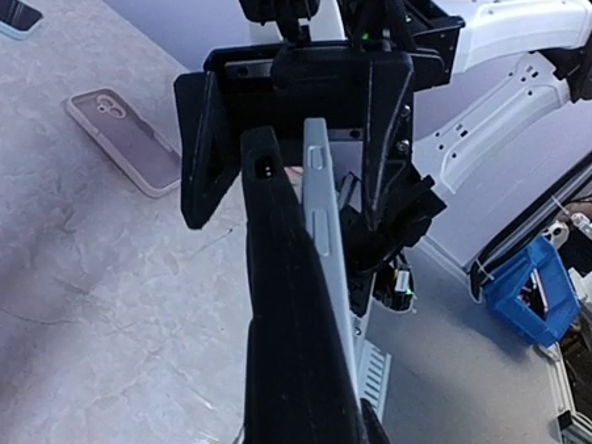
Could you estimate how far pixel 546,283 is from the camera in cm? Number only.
81.1
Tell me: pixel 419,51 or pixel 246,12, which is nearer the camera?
pixel 246,12
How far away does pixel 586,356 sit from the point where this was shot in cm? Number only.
252.2
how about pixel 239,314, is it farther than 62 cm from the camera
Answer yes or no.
no
